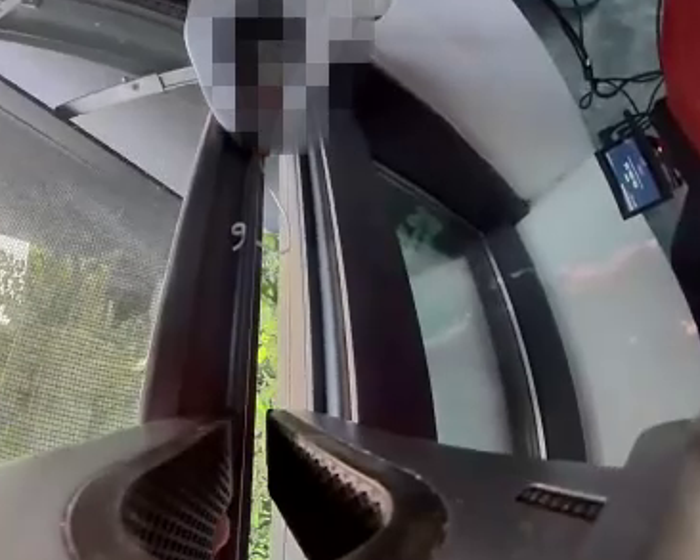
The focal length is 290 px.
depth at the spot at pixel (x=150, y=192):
42.4 cm
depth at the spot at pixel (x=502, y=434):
60.6 cm
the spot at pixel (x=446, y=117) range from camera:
48.3 cm
